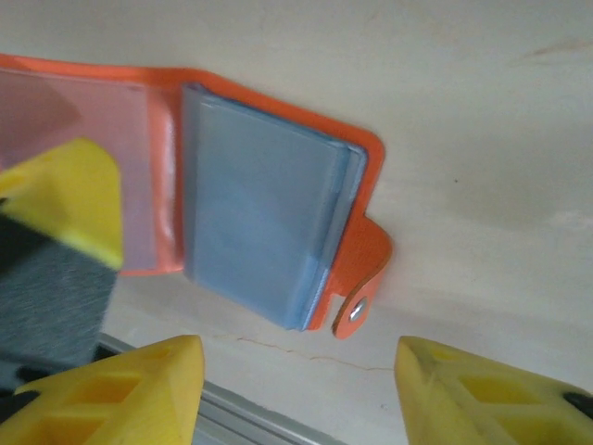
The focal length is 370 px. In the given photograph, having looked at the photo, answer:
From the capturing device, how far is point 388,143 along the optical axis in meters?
0.11

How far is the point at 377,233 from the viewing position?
129 mm

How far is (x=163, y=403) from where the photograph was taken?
0.07 metres

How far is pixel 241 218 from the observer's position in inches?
5.69

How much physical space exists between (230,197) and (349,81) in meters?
0.06

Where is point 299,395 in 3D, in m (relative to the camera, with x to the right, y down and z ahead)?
(0.003, 0.102, 0.214)

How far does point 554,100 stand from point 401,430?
0.17 m

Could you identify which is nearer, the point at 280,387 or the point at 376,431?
the point at 376,431

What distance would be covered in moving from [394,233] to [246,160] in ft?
0.19

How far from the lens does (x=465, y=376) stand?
0.07 m

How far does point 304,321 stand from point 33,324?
0.319 feet

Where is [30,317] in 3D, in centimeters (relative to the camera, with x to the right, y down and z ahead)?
(-7.0, 2.5, 9.6)

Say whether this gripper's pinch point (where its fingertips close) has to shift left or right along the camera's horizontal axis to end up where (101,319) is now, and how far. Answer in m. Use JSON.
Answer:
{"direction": "left", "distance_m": 0.061}

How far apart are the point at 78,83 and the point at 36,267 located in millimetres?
89

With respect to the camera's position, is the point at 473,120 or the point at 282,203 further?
the point at 282,203

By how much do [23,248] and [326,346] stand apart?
13.3cm

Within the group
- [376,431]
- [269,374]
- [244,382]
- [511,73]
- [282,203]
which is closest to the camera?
[511,73]

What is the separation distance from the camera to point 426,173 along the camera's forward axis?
0.11 m

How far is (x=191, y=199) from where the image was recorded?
153 mm

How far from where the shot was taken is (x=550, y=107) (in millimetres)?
89

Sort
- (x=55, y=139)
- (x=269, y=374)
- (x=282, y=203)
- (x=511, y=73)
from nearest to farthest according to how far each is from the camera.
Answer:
(x=511, y=73) → (x=282, y=203) → (x=55, y=139) → (x=269, y=374)

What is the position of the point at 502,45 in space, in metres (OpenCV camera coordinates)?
(0.050, -0.043, 0.087)

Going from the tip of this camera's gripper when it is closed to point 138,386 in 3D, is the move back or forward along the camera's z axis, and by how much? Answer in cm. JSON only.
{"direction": "back", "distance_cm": 2.7}

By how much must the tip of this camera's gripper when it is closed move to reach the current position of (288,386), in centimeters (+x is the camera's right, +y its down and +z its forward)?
(-0.5, 6.3, 12.0)

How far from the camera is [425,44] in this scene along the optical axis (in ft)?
0.31

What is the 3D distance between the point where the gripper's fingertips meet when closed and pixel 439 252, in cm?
6.1
